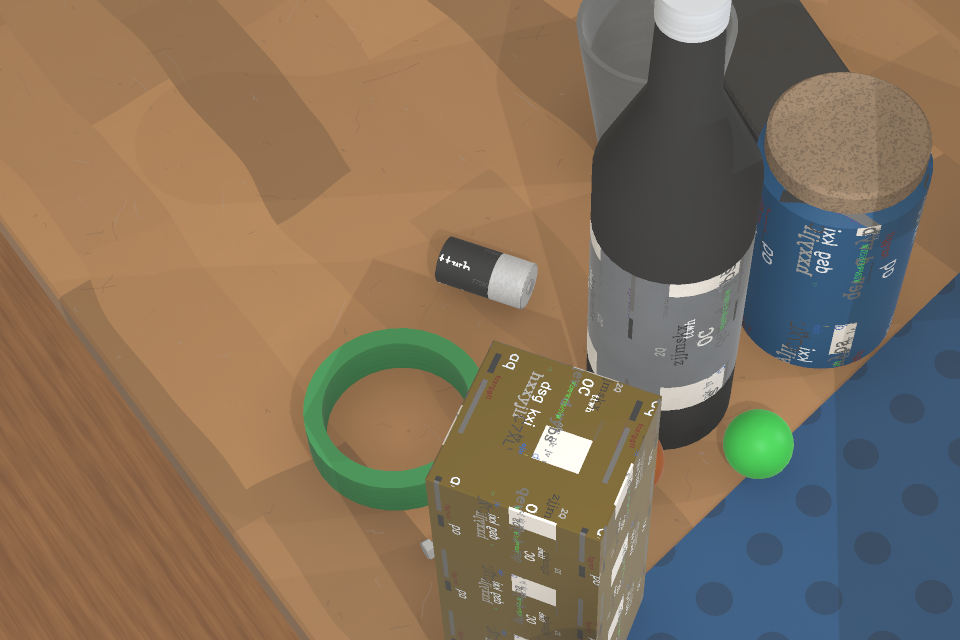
Check which of the box @ (543, 502) and the surface at (335, 615) is farther from the camera.
The surface at (335, 615)

In this photo, does the bottle @ (675, 227) lie less than 40 centimetres from the point the shot was taken from?
No

please estimate depth for the surface at (869, 118)
About 87.0 centimetres

What's the camera depth reading for the surface at (848, 260)?
About 88.1 centimetres

Tell me the distance between the camera and the battery @ (486, 272).
About 98.2 centimetres

Based on this photo, what's the distance between the box @ (543, 502) and the jar @ (835, 217)?
About 23.6 centimetres

Camera distance of the jar @ (835, 217)?
About 85.9 centimetres

